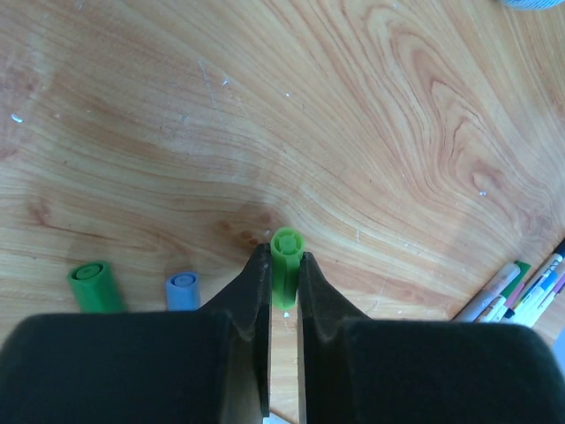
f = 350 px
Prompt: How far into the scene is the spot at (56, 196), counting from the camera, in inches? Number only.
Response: 4

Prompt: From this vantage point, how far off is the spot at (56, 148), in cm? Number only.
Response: 10

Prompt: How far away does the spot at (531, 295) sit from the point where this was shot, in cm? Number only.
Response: 37

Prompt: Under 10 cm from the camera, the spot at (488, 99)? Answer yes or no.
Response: No

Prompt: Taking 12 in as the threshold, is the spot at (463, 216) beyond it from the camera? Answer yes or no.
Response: No

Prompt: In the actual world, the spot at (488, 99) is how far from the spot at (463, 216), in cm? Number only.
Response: 8

